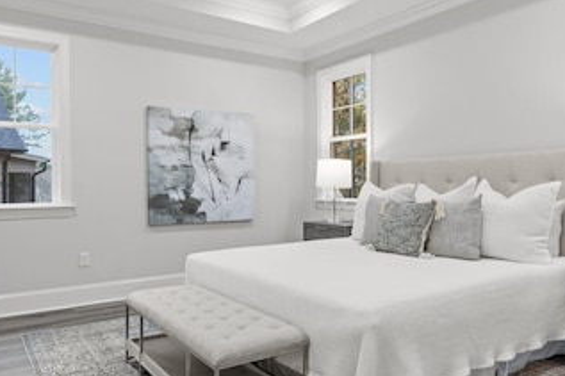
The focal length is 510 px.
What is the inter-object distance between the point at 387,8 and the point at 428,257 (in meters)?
2.41

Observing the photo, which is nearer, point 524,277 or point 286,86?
point 524,277

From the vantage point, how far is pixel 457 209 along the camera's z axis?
3272mm

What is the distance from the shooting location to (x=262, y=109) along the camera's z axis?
572 cm

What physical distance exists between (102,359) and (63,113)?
2359 mm

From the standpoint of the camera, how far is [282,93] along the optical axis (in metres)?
5.88

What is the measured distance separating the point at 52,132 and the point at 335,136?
2827 mm

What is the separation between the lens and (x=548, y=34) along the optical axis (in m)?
3.48

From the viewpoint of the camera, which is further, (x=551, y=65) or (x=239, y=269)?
(x=551, y=65)

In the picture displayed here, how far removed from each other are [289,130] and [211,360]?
4.13m

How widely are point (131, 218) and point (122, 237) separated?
0.20 meters

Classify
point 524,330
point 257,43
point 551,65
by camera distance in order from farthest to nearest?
point 257,43 > point 551,65 > point 524,330

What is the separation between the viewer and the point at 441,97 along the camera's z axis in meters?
4.31

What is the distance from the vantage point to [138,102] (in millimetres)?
4985

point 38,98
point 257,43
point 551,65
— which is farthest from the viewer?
point 257,43

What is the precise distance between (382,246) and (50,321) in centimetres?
266

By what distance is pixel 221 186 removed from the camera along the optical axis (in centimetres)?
538

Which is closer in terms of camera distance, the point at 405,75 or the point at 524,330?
the point at 524,330

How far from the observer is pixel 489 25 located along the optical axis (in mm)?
3898

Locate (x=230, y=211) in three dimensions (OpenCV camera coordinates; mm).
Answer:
(-526, 245, 5425)

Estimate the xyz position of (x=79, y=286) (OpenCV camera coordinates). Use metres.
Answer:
(-1.79, 0.88, 4.67)

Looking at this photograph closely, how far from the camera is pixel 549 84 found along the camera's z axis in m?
3.47

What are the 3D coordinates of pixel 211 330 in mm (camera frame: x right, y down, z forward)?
(-308, 634, 2275)
